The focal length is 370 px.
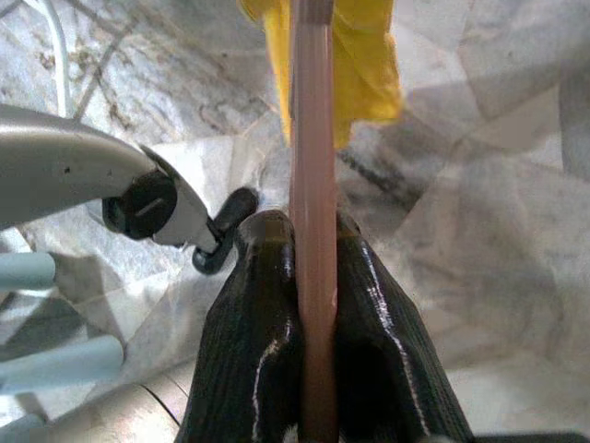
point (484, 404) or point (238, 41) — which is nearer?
point (484, 404)

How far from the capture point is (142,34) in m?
0.93

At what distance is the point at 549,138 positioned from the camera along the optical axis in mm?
683

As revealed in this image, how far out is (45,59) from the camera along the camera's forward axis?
99.4cm

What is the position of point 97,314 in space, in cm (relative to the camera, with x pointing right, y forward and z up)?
(-42.8, 81.2, -20.8)

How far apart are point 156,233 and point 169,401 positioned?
26.3 centimetres

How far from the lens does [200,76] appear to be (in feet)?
2.85

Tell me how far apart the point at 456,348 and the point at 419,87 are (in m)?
0.50

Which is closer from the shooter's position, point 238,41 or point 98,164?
point 98,164

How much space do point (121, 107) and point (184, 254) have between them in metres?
0.41

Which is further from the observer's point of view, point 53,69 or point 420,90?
point 53,69

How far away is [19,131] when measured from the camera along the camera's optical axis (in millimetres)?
243

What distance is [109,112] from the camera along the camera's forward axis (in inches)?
35.75

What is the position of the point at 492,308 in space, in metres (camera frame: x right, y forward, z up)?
(0.350, 0.661, -0.160)

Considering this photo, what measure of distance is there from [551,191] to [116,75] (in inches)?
38.82

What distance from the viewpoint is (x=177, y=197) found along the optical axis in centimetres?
44.6

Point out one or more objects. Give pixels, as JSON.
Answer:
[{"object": "hanger bar", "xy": [312, 212]}]

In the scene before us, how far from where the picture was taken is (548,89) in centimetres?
69.8
